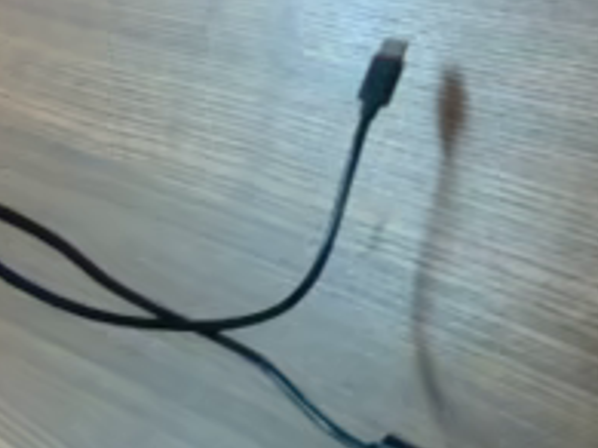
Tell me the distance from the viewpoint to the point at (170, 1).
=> 408 mm.
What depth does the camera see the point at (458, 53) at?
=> 333 mm.
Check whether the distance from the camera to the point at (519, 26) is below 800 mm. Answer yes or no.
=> Yes.
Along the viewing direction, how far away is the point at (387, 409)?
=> 330 mm.
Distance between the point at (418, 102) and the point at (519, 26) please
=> 41 mm.
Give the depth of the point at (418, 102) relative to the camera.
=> 339 mm.
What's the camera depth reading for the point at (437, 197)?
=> 330 mm.
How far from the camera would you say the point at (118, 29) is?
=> 423 mm.
